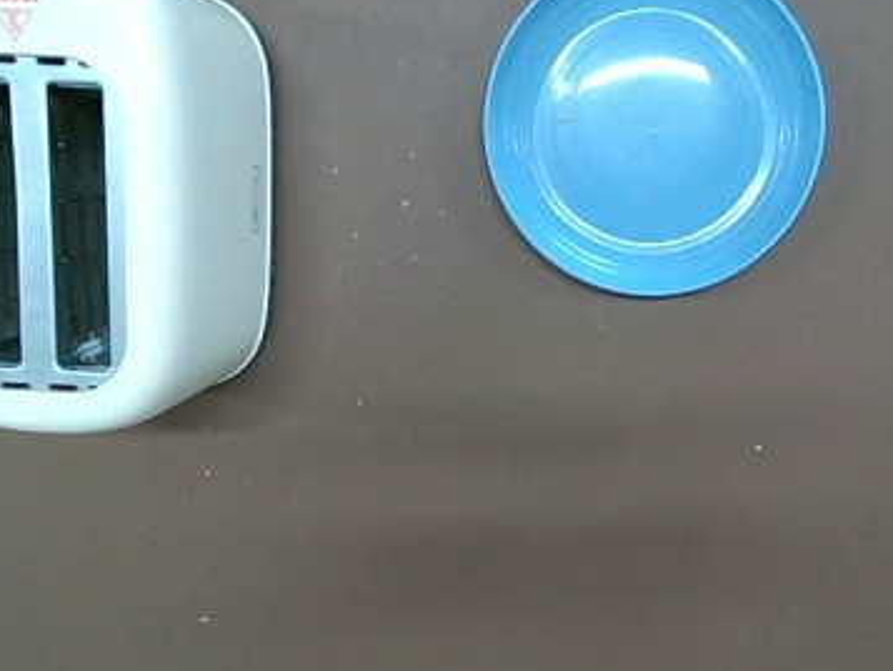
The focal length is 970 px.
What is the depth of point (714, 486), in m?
0.630
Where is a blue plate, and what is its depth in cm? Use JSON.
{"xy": [656, 106], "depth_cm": 57.9}
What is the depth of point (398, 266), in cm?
60.2
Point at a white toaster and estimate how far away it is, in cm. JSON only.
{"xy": [78, 101], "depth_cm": 44.9}
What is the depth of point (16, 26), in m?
0.417
